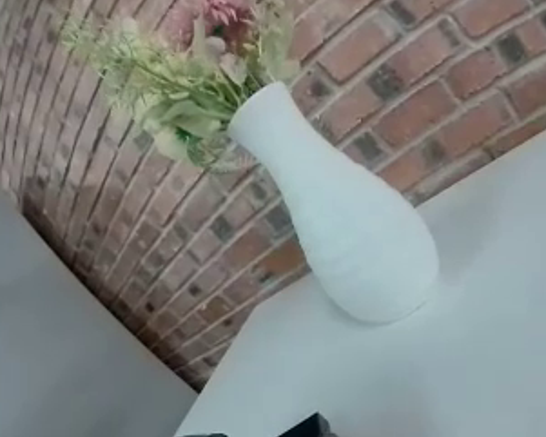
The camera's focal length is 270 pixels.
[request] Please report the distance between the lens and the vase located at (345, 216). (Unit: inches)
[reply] 8.1 in
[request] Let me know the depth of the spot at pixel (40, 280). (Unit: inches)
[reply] 23.1 in
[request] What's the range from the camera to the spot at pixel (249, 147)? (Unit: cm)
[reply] 22.3 cm
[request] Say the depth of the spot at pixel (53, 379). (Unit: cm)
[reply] 45.4 cm
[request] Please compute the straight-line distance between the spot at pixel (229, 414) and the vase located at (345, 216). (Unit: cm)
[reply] 25.9 cm
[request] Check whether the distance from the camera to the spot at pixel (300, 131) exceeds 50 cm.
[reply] nope
